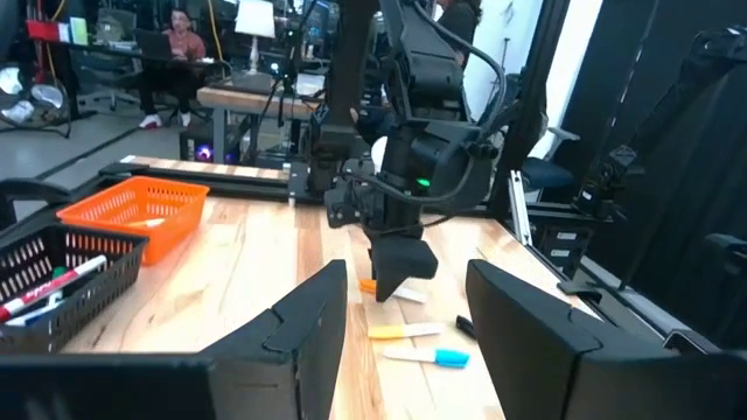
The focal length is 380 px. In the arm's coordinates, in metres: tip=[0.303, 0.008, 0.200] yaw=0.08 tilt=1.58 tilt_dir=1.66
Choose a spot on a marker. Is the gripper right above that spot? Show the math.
Marker: pixel (447, 357)
Where the gripper would land: below the picture
Error right in the picture: about 0.078 m
Error up in the picture: about 0.209 m
Picture right, in the arm's axes = (cos(yaw), sin(yaw)) = (cos(0.08), sin(0.08)) = (0.997, 0.080)
Picture up, in the arm's axes = (-sin(yaw), cos(yaw)) = (-0.080, 0.997)
Move = error right * picture right + error up * picture up = 0.078 * (0.997, 0.080) + 0.209 * (-0.080, 0.997) = (0.061, 0.215) m
New position = tip + move = (0.303, 0.008) + (0.061, 0.215) = (0.364, 0.223) m
Distance to move = sqrt(0.061^2 + 0.215^2) = 0.223 m
Lined up (within 0.02 m)? 0.223 >= 0.02, so no
